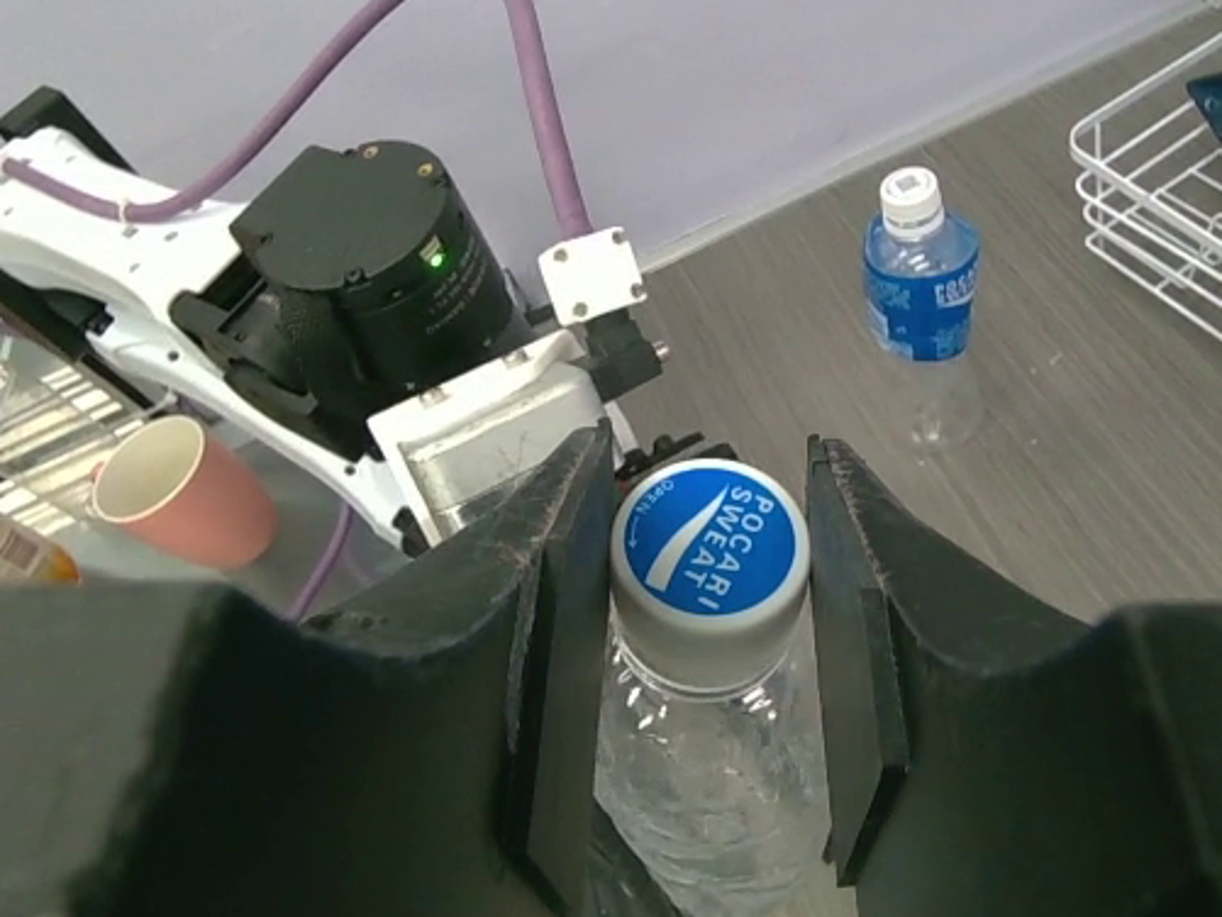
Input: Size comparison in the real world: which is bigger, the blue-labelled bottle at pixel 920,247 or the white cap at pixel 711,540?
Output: The blue-labelled bottle.
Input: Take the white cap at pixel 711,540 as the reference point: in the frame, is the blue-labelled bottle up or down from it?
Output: Up.
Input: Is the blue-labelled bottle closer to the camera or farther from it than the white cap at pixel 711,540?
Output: Farther.
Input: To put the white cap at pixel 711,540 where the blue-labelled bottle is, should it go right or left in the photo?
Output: Right.
